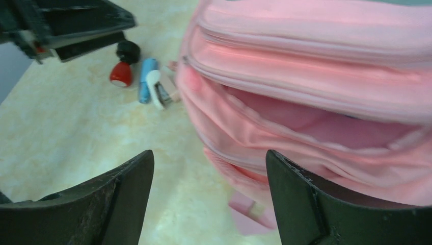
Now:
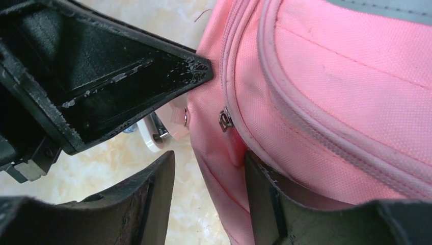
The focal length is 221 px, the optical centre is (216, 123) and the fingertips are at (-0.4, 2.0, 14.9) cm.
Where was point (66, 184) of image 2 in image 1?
[97, 141]
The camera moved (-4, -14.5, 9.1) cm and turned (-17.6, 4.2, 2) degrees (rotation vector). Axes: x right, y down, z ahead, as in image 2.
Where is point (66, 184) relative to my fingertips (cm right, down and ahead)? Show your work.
In image 1: (97, 141)
Lens distortion: small
Corrected for the turn = (97, 141) rotated by (17.6, -4.2, -2) degrees = (72, 76)
Disparity in y = 76 - 184 = -108 px
Pixels from centre = 76 - 123 = -47 px
Depth = (focal length × move down - pixels from centre × move ahead) / disparity = (221 × (-14.5) - (-47) × 9.1) / (-108) = (-3204.5 - (-427.7)) / (-108) = -2776.8 / (-108) = 25.7 cm
Right of the camera = (x - centre x) × depth / focal length = (66 - 216) × 25.7 / 221 = -17.4 cm
Down from the camera = (y - centre y) × depth / focal length = (184 - 123) × 25.7 / 221 = 7.1 cm
Offset = (right, down, depth) - fingertips = (-17.4, 7.1, 25.7) - (-0.4, 2.0, 14.9) = (-17.0, 5.1, 10.8) cm
Between the fingers? no
